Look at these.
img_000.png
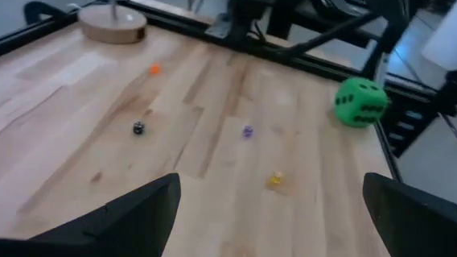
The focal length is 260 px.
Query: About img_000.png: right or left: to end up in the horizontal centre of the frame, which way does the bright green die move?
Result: Left
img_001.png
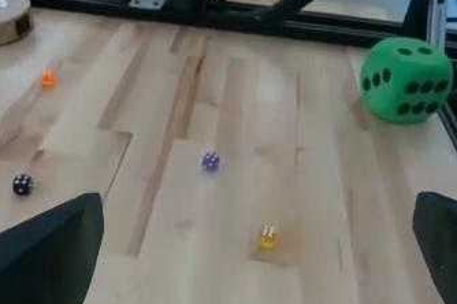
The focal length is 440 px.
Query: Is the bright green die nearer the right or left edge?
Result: Right
